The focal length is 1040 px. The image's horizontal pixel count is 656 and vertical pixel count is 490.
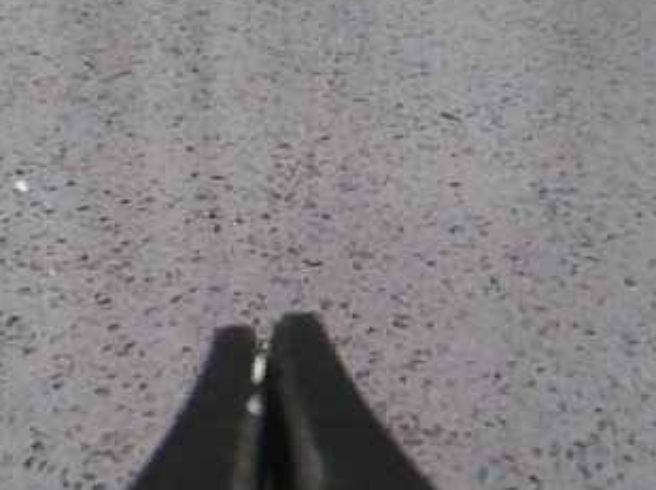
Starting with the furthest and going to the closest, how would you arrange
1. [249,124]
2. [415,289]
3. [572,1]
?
[572,1] → [249,124] → [415,289]

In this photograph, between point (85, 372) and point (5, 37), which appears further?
point (5, 37)

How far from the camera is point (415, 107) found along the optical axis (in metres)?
0.292

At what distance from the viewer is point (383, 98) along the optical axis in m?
0.293

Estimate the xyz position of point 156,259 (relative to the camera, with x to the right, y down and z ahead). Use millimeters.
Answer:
(-38, 3, 229)

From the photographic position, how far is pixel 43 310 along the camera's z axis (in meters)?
0.214

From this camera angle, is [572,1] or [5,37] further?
[572,1]

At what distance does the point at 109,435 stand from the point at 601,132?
16.3 centimetres

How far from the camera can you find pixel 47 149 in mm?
259

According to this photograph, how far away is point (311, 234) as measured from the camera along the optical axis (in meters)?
0.241

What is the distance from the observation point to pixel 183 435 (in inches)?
3.55

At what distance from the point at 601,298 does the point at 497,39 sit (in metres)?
0.123

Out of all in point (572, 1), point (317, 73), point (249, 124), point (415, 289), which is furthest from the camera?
point (572, 1)

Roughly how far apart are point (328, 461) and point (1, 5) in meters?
0.274

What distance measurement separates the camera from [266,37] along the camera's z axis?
1.046 feet

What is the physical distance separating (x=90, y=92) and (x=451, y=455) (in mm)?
147

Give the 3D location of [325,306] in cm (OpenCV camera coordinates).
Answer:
(-0.1, 1.3, 22.3)

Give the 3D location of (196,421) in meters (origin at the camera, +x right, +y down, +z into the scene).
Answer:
(-0.011, 0.015, 0.092)

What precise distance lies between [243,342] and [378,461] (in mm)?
28

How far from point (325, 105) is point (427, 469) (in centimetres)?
12.5

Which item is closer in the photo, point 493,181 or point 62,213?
point 62,213

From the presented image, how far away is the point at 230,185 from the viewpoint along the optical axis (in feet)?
0.835

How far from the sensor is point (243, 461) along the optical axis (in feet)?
0.282
